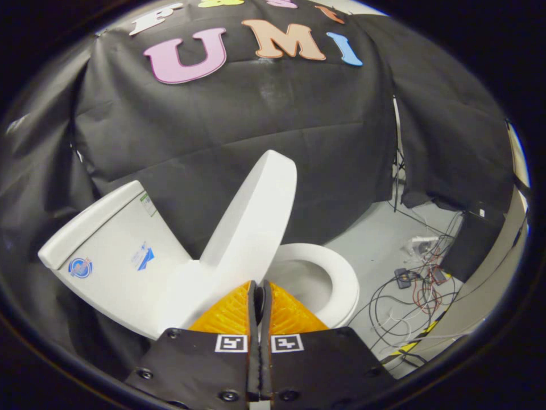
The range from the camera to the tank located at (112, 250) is 24.8 cm.
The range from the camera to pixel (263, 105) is 55.7 cm.
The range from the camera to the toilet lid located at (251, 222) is 13.6 cm.
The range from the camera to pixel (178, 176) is 57.7 cm.
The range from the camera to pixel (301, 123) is 62.6 cm.
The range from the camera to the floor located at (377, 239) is 89.8 cm.
